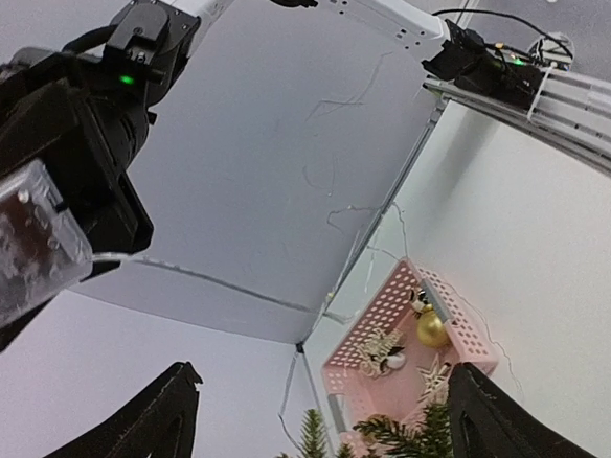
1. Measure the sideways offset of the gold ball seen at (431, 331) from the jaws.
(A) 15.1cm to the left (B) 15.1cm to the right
B
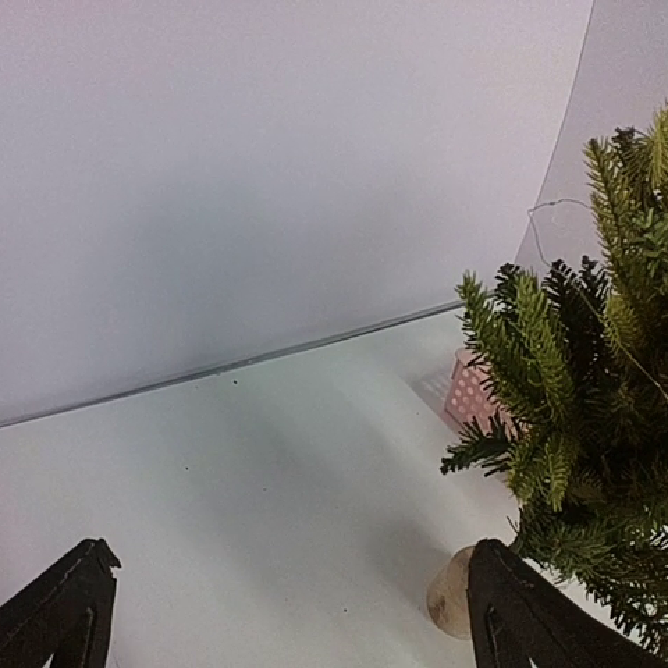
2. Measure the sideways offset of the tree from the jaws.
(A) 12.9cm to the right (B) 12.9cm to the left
A
